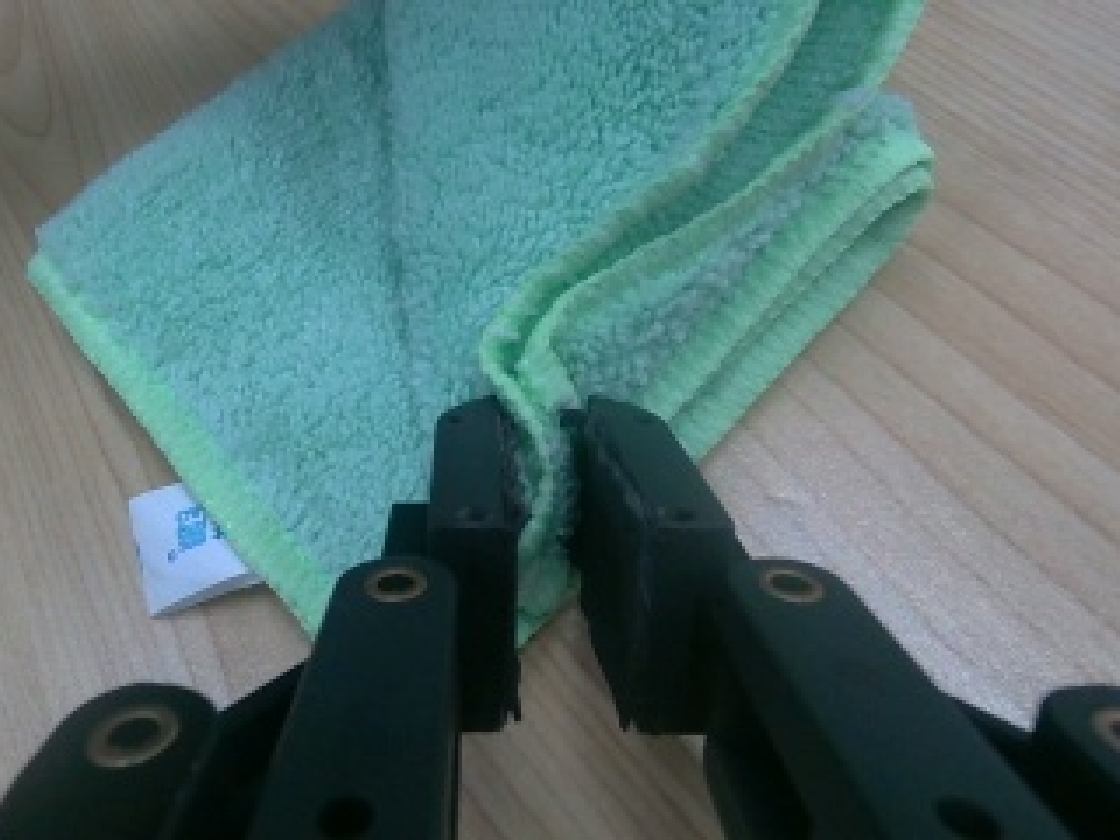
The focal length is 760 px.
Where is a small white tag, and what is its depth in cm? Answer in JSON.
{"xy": [194, 568], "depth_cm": 12.2}
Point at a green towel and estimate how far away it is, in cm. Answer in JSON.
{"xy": [537, 201], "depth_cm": 10.9}
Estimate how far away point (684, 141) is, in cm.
10.0
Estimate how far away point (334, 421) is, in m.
0.11
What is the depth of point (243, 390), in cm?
12.5
